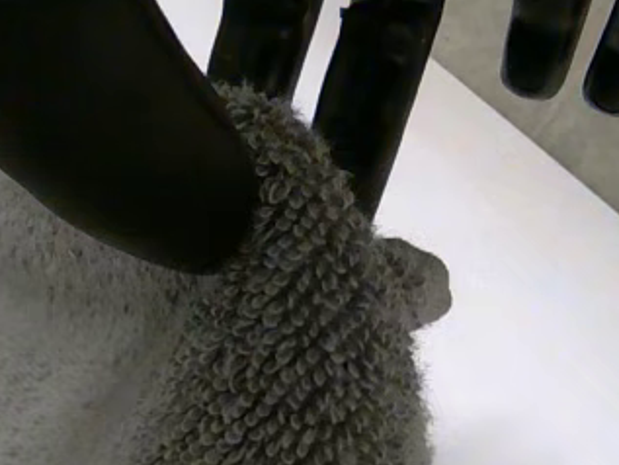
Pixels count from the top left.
What's the depth to pixel 481,42? (in cm)
75.2

Please report the distance between the lens and pixel 588,129. (in cm)
68.2

How much further from the lens than pixel 561,413 is pixel 450,229? (in cm)
9.8

Estimate the distance from the camera to pixel 506,301. (in cm)
45.4

What's the front-to-back distance from pixel 518,299 to pixel 188,10, relative to the camera? (in cm)
12.2

